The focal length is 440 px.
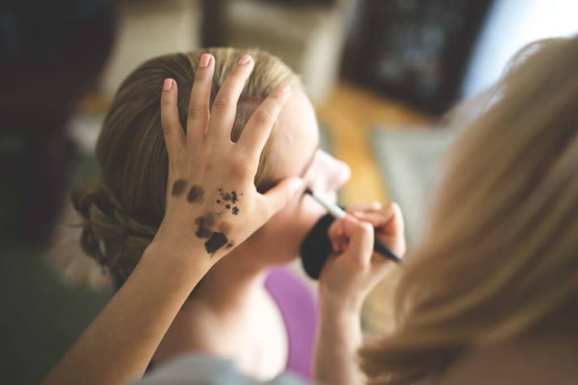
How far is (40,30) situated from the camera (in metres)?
1.50

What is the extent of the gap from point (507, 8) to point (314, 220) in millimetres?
1964

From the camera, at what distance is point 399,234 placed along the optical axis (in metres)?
0.74

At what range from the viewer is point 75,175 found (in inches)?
73.4

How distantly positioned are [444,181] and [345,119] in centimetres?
215

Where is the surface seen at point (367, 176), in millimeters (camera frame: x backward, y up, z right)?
(-2141, 77, 382)

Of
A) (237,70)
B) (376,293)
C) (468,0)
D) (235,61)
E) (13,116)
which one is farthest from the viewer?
(468,0)

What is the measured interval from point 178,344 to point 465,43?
7.27 feet

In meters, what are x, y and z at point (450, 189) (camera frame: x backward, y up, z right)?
(-0.39, 0.00, 0.14)

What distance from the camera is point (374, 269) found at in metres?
0.73

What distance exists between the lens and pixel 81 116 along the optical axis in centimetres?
218

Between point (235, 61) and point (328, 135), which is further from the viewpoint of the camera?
point (328, 135)

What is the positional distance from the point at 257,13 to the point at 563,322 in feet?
7.78

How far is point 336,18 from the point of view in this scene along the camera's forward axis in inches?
96.0

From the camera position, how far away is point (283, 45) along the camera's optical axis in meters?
2.35

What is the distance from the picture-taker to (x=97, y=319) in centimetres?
54

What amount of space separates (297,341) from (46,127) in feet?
3.63

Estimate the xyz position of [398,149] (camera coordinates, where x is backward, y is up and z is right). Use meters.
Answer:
(-2.33, 0.23, 0.58)

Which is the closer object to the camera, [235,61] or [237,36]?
[235,61]

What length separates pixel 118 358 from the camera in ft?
1.70

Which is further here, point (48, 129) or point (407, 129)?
point (407, 129)

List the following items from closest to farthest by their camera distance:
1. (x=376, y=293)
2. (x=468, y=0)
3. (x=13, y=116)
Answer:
(x=13, y=116)
(x=376, y=293)
(x=468, y=0)

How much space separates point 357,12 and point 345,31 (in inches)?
5.3
